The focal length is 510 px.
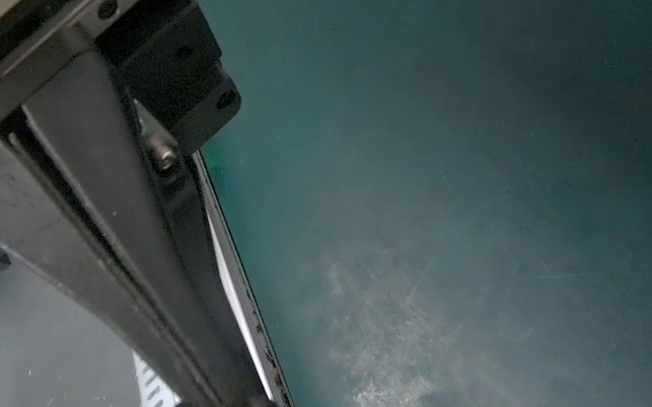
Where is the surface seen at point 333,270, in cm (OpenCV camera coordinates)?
(0.2, 4.0, 35.4)

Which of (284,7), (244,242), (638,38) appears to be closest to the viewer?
(638,38)

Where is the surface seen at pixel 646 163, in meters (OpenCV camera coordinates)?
(0.145, -0.020, 0.281)

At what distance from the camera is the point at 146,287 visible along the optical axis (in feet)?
0.33

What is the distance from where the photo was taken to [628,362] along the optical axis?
0.26 metres

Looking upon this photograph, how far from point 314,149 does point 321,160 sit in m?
0.01

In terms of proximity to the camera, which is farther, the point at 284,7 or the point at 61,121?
the point at 284,7

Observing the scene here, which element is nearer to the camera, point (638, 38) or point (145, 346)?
point (145, 346)

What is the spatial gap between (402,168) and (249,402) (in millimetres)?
261

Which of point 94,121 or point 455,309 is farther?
point 455,309

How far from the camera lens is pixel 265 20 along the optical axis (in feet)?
1.53

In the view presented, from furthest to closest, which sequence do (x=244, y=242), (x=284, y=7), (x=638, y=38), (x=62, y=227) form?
(x=284, y=7), (x=244, y=242), (x=638, y=38), (x=62, y=227)

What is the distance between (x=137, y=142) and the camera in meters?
0.10

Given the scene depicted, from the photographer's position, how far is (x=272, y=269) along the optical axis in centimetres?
38.2

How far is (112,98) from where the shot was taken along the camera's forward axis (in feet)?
0.34

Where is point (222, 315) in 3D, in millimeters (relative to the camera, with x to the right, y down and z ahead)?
(-23, 23, 111)

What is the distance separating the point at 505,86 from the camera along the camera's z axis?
0.33 m

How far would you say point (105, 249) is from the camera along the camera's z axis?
10.0 centimetres

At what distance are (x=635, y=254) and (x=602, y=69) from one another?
9.1cm

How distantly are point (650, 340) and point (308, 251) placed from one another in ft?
0.60

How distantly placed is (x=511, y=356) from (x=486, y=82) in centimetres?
14.6

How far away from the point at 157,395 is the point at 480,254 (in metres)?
0.27

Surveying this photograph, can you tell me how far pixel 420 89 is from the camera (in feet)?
1.17
